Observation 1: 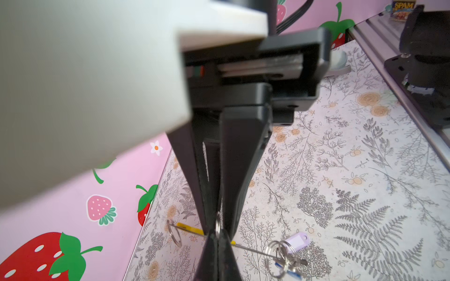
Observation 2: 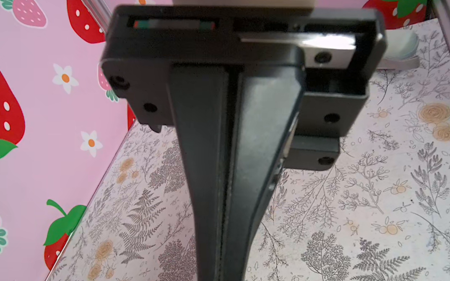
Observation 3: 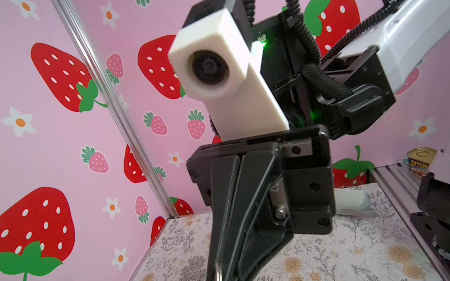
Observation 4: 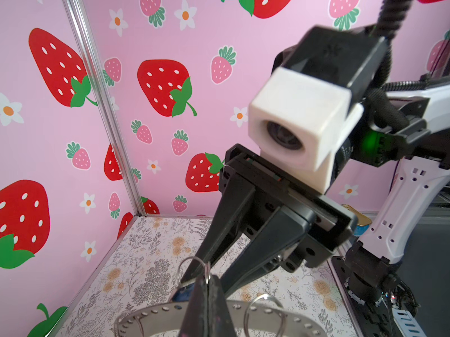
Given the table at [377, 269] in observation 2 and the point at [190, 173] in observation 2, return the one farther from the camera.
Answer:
The table at [377, 269] in observation 2
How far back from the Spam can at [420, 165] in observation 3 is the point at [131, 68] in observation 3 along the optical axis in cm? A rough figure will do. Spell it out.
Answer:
Seventeen centimetres
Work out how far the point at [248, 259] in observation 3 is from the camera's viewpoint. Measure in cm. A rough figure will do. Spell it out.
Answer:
Twelve centimetres
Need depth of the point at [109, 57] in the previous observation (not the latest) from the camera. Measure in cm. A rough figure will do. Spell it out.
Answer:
Seventy-four centimetres
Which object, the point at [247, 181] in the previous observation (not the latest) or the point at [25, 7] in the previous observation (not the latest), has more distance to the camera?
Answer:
The point at [25, 7] in the previous observation (not the latest)
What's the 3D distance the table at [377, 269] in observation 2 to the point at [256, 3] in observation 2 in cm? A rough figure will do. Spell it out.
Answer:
Thirty-two centimetres
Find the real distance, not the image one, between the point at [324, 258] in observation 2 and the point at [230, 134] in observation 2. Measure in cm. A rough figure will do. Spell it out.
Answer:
Thirty-one centimetres
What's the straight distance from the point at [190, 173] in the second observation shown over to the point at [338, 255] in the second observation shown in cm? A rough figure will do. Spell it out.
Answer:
Thirty-two centimetres
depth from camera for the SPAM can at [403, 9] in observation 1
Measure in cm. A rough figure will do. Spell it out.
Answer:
Forty centimetres
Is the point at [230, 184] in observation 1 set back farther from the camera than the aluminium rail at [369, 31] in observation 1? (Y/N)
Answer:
N
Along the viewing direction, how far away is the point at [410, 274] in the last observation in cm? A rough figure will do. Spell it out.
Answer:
Fifty-four centimetres
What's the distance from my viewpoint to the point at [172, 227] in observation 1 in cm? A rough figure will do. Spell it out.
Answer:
Forty-seven centimetres
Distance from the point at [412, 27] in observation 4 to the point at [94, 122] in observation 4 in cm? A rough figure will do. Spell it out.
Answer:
Ninety-three centimetres
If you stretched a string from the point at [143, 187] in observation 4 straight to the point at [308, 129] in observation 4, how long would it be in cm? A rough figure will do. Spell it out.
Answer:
Eighty-five centimetres
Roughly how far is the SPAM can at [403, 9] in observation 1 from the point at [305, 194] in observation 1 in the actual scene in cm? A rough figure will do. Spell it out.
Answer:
Fifty-two centimetres
